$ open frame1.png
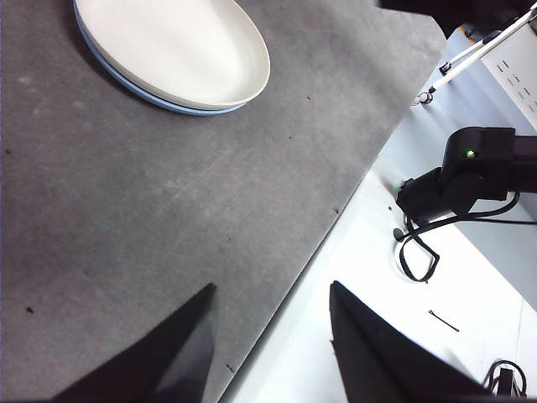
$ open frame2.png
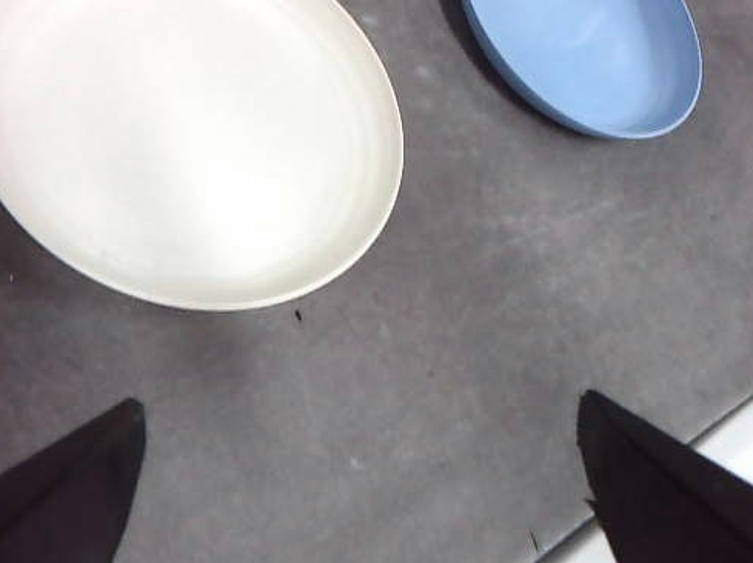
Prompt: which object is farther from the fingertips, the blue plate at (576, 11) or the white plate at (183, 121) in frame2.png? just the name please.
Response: The blue plate

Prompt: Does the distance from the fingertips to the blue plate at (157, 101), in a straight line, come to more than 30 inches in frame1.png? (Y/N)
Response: N

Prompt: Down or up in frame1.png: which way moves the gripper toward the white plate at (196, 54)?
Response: Up

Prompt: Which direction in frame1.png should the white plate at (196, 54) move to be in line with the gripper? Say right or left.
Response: Right

